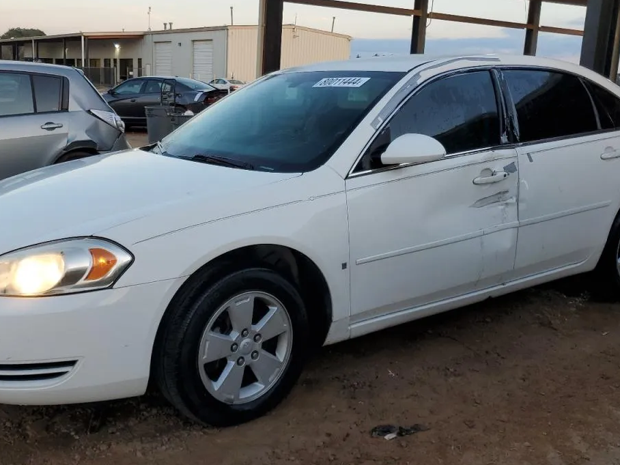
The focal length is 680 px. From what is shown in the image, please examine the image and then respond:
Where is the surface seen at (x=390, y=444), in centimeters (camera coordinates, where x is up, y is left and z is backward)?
(-89, -34, -288)

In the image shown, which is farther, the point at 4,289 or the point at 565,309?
the point at 565,309

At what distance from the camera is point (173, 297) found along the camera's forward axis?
2.65 m

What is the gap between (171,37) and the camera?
37767 mm

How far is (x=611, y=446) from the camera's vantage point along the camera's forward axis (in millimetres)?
2943

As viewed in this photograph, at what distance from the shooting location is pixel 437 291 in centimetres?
358

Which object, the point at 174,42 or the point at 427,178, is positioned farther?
the point at 174,42

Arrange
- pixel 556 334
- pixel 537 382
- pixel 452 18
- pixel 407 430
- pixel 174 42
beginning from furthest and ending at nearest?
pixel 174 42 → pixel 452 18 → pixel 556 334 → pixel 537 382 → pixel 407 430

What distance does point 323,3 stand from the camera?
11.5 m

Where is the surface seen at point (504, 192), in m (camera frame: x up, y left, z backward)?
(0.22, -1.06, -3.76)

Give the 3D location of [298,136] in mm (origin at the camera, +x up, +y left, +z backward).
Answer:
(498, 60, -3496)

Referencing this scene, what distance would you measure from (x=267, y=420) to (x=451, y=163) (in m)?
1.60

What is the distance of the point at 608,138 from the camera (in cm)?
435

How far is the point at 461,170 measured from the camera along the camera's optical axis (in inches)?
141

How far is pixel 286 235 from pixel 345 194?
0.39m

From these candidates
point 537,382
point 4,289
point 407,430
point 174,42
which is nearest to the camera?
point 4,289

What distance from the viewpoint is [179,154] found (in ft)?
12.0

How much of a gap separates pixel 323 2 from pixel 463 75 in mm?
8289

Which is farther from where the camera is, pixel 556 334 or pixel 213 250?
pixel 556 334

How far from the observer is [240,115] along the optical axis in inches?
155

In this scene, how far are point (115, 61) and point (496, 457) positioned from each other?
43.7 meters

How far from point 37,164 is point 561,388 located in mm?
5018

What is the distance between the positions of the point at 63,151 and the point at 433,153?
14.8 ft
